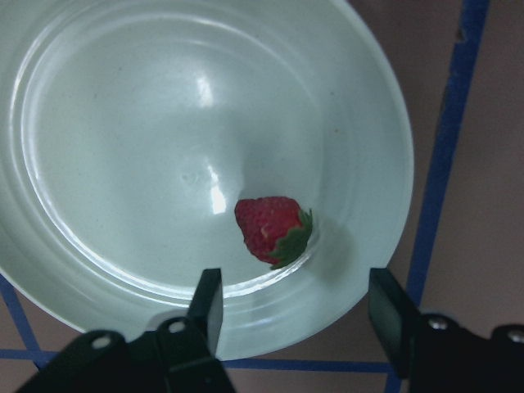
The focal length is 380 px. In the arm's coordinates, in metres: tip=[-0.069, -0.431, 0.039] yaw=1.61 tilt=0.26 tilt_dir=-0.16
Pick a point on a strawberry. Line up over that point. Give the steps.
Strawberry: at (275, 227)
Going straight down, the gripper lands at: (296, 262)
Error right in the picture ≈ -0.009 m
Error up in the picture ≈ 0.019 m
Picture right, in the arm's axes = (cos(yaw), sin(yaw)) = (cos(1.61), sin(1.61)) = (-0.039, 0.999)
Picture up, in the arm's axes = (-sin(yaw), cos(yaw)) = (-0.999, -0.039)
Move = error right * picture right + error up * picture up = -0.009 * (-0.039, 0.999) + 0.019 * (-0.999, -0.039) = (-0.019, -0.010) m
Goal = tip + move = (-0.069, -0.431) + (-0.019, -0.010) = (-0.088, -0.441) m
Distance to move = sqrt((-0.019)^2 + (-0.010)^2) = 0.021 m
Lined up before the move (within 0.02 m)? 0.021 >= 0.02, so no
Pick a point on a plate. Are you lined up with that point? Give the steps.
Plate: at (151, 114)
Going straight down, the gripper lands at: (296, 262)
Error right in the picture ≈ -0.062 m
Error up in the picture ≈ 0.065 m
Picture right, in the arm's axes = (cos(yaw), sin(yaw)) = (cos(1.61), sin(1.61)) = (-0.039, 0.999)
Picture up, in the arm's axes = (-sin(yaw), cos(yaw)) = (-0.999, -0.039)
Move = error right * picture right + error up * picture up = -0.062 * (-0.039, 0.999) + 0.065 * (-0.999, -0.039) = (-0.063, -0.064) m
Goal = tip + move = (-0.069, -0.431) + (-0.063, -0.064) = (-0.132, -0.495) m
Distance to move = sqrt((-0.063)^2 + (-0.064)^2) = 0.090 m
Lined up (within 0.02 m)? 0.090 >= 0.02, so no
